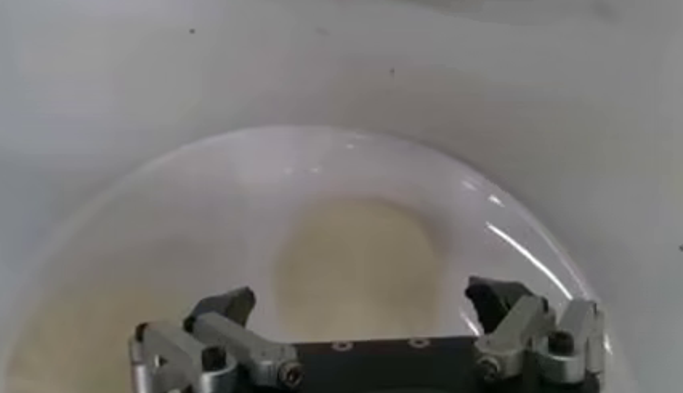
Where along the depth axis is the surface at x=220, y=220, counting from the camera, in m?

about 0.257m

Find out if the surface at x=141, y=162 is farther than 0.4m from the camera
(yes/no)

no

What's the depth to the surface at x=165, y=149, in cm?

about 27.0cm

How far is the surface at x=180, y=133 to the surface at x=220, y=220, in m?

about 0.053m

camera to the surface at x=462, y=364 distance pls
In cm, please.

about 15.5cm

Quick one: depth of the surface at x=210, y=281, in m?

about 0.256m

